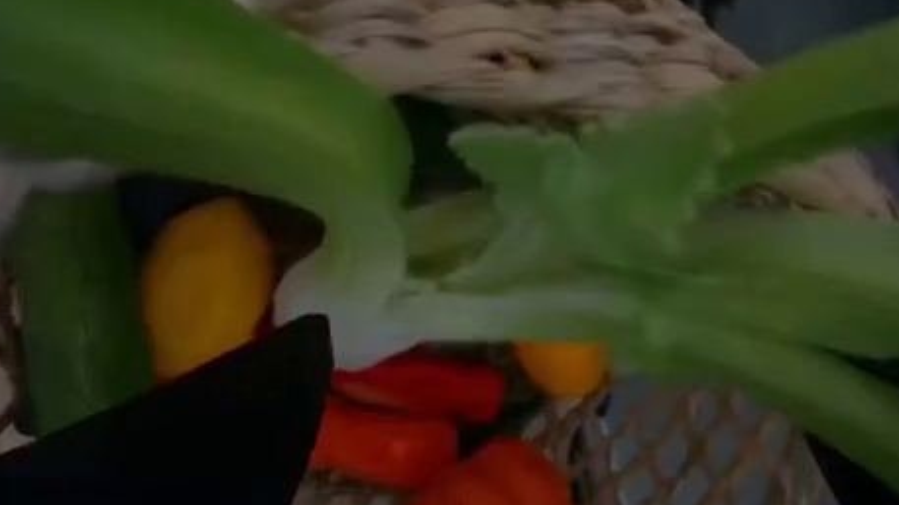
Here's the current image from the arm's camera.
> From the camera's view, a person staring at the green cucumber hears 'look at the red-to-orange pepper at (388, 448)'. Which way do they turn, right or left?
right
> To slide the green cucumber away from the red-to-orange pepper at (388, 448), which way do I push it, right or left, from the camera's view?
left
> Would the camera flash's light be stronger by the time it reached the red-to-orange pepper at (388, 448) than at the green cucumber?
no
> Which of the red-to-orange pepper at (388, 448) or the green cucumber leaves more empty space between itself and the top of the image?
the red-to-orange pepper
